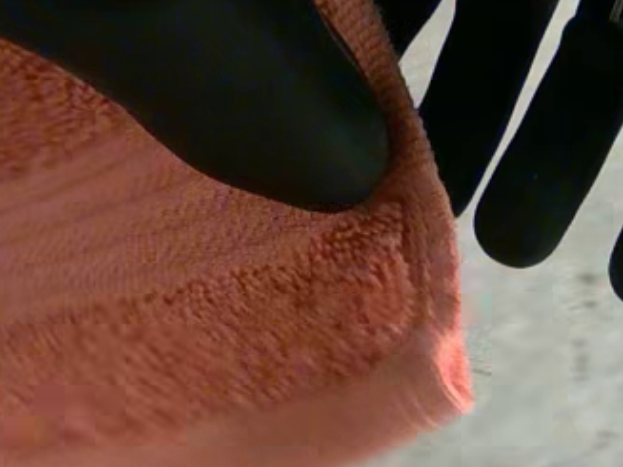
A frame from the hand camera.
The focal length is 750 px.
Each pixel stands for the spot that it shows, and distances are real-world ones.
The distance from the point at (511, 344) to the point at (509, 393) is 43 millimetres.
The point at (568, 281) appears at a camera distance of 658 millimetres.
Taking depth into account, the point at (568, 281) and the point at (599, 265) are 38 millimetres apart.
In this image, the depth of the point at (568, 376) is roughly 651 millimetres.
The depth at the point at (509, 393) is 631 millimetres.
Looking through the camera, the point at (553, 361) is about 647 millimetres away.
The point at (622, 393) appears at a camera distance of 668 millimetres.
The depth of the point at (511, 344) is 636 millimetres.
